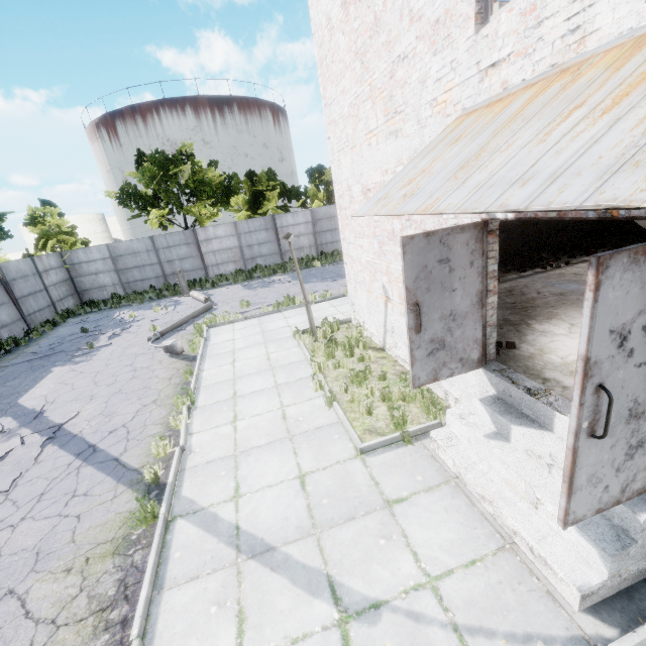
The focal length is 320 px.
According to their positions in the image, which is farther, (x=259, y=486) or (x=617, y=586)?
(x=259, y=486)

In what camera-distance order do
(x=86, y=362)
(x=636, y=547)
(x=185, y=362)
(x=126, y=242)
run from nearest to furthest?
(x=636, y=547), (x=185, y=362), (x=86, y=362), (x=126, y=242)

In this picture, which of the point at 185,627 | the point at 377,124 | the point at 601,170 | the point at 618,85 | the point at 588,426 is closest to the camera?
the point at 601,170

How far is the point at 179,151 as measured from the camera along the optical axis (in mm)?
22297

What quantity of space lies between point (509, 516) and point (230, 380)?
21.8 feet

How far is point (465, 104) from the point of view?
401 cm

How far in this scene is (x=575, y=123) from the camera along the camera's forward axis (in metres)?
1.95

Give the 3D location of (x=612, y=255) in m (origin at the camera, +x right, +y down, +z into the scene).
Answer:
(1.65, -0.38, 1.85)

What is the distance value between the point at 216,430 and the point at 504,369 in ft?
17.5

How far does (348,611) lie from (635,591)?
275cm

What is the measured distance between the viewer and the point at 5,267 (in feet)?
53.3

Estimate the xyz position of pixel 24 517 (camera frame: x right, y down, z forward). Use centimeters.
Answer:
(-478, 312, 518)

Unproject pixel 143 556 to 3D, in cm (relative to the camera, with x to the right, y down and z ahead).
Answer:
(-234, 305, 422)

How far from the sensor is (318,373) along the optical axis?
774 centimetres

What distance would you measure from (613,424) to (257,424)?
553 centimetres

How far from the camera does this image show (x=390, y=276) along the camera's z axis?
23.8ft

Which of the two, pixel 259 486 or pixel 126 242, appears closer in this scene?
pixel 259 486

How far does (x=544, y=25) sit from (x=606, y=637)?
5.45m

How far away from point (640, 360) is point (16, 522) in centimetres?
812

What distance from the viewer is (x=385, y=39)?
17.4 ft

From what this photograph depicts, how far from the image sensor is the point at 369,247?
26.2ft

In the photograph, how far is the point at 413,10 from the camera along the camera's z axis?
14.8ft

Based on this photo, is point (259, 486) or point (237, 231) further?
point (237, 231)
